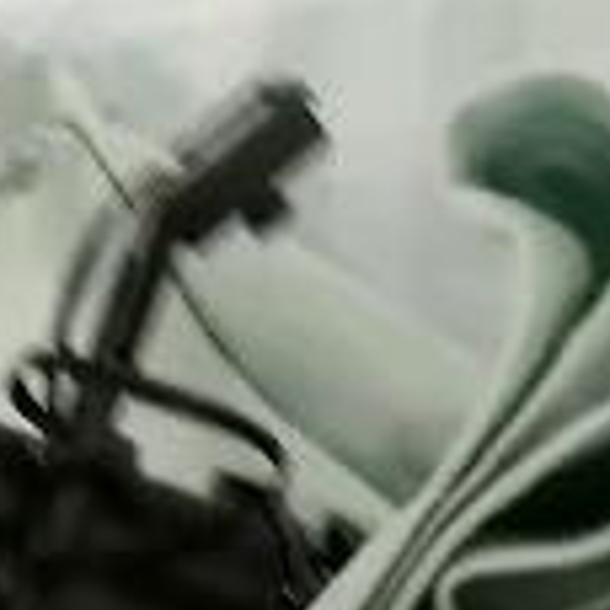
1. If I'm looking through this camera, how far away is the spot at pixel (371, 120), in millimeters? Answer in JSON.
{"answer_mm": 507}
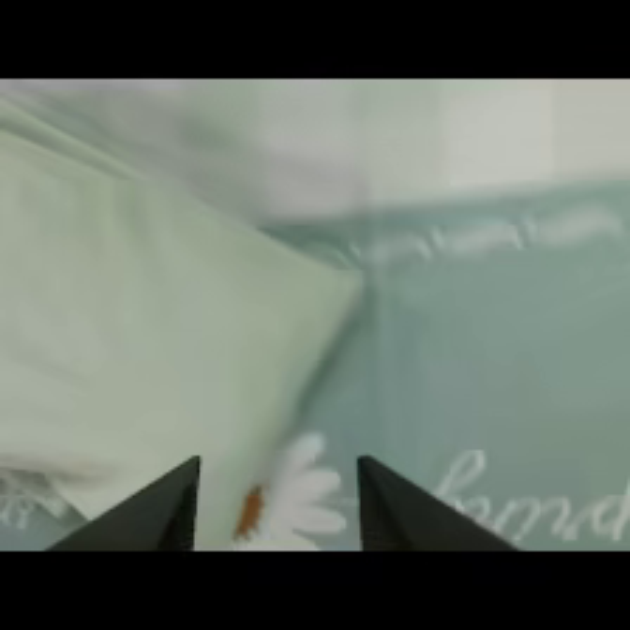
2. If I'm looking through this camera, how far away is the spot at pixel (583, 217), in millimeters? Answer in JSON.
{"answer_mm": 247}
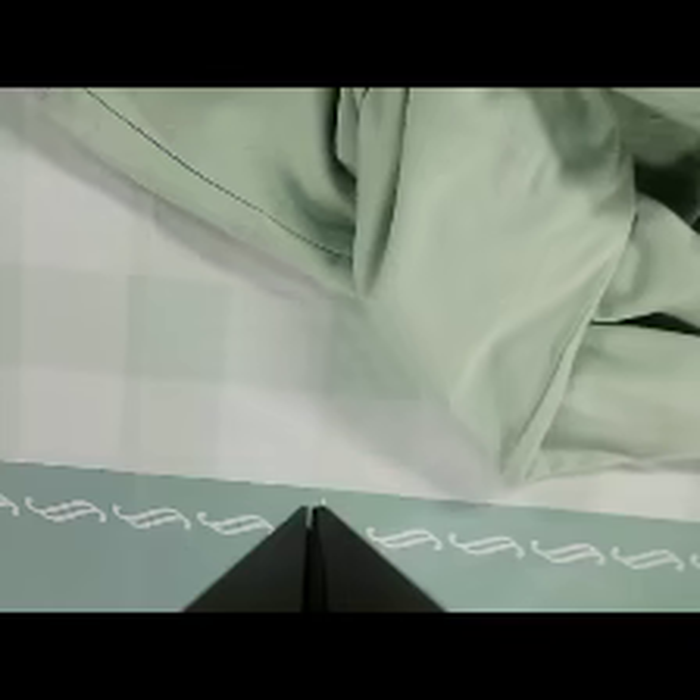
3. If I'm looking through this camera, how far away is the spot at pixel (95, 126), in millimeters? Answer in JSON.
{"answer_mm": 274}
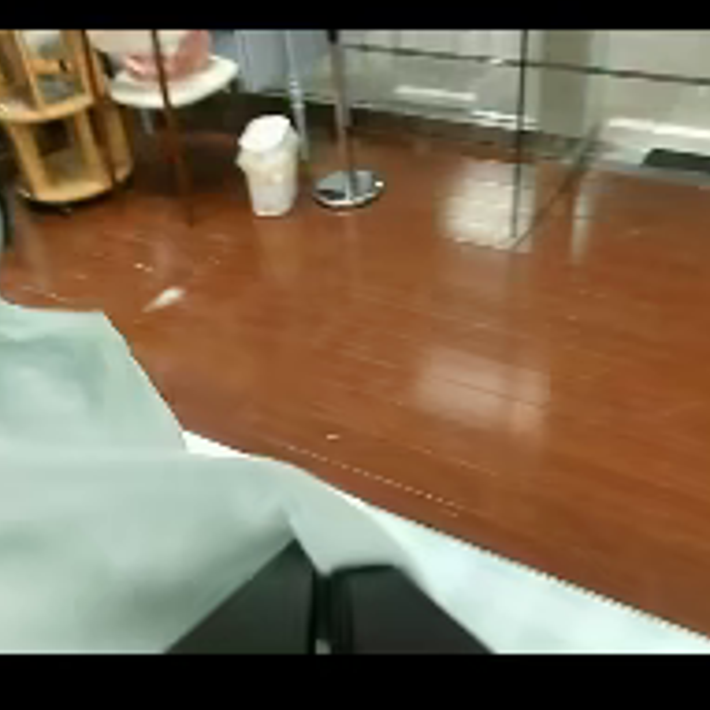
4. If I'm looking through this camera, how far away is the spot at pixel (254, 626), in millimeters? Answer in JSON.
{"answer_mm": 137}
